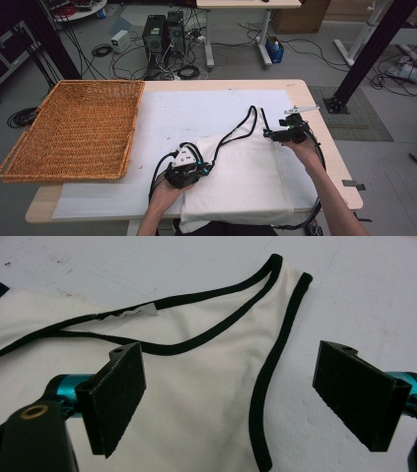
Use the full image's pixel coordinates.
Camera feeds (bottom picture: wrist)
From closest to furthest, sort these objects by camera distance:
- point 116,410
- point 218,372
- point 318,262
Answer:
point 116,410
point 218,372
point 318,262

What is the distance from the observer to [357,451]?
0.13 meters

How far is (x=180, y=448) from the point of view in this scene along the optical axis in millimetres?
146

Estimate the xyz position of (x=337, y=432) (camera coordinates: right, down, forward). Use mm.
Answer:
(86, 51, 140)

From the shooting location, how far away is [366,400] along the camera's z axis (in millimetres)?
75

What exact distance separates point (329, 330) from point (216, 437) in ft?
0.42

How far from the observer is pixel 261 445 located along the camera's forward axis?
140 mm

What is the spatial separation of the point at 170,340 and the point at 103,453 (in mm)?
131

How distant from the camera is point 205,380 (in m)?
0.17

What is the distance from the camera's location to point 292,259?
230 mm

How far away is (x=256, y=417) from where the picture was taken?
0.488 feet

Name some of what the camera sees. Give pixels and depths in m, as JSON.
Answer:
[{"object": "small white label", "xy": [142, 310], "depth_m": 0.216}]

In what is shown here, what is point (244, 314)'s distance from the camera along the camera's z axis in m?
0.20

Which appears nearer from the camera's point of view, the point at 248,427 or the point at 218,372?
the point at 248,427

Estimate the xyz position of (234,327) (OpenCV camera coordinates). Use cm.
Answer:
(2.4, -2.4, 19.2)

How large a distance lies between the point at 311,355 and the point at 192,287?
134 mm

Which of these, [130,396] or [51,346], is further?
[51,346]

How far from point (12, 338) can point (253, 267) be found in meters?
0.26
